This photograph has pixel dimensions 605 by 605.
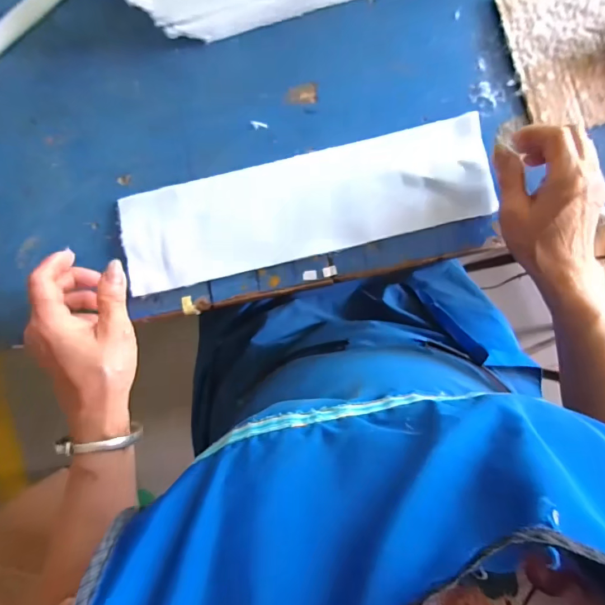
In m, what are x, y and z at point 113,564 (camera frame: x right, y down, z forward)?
(-0.088, 0.122, 0.180)

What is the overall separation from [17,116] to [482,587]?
0.484m

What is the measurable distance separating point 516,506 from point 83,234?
0.381 metres

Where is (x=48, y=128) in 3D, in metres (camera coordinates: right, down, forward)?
(-0.233, -0.160, 0.353)

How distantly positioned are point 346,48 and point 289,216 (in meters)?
0.169

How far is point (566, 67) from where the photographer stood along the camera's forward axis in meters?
0.338

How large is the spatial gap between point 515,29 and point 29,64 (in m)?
0.450

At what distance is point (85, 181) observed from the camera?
0.355 metres

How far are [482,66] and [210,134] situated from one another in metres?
0.262

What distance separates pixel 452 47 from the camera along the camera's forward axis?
0.350m

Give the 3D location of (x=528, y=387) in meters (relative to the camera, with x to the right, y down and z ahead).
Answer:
(0.246, 0.093, 0.407)

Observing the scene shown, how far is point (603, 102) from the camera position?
0.339 metres

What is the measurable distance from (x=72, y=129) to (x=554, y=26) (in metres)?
0.454

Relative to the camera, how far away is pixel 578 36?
1.112ft

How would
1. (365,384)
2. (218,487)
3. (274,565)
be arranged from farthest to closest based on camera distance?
(365,384), (218,487), (274,565)

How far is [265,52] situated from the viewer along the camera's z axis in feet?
1.167

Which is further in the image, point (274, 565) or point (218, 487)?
point (218, 487)

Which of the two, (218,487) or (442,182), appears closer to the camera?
(218,487)

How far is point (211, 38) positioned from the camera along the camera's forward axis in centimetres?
34.9

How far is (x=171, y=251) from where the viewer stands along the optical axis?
34.7 cm

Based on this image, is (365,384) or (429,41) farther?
(429,41)

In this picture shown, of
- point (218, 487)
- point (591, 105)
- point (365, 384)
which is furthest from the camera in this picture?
point (591, 105)

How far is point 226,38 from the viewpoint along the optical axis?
0.355 meters
